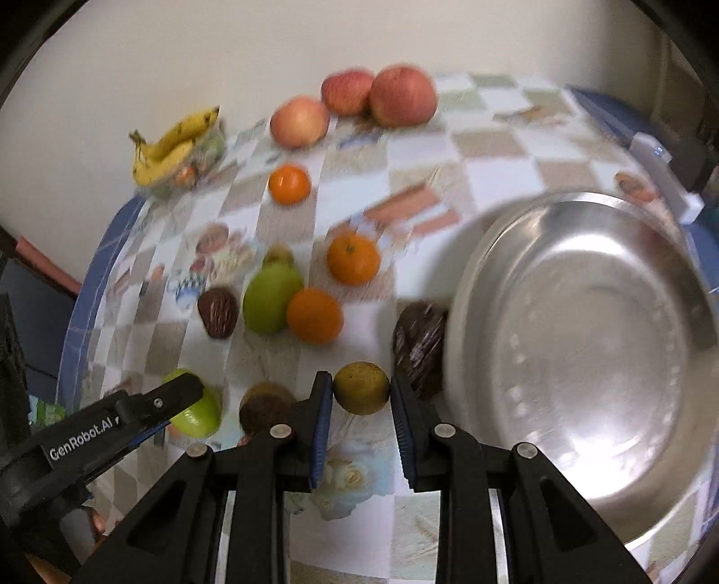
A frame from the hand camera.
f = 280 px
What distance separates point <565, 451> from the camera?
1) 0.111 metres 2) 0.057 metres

1)

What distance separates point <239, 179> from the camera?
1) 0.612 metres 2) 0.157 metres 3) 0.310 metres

3)

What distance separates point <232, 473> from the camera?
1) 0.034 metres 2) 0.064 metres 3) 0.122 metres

2)

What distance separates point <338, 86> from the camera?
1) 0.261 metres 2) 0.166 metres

1)

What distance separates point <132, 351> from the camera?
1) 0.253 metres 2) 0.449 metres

1)

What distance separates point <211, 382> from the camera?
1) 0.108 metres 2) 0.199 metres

2)

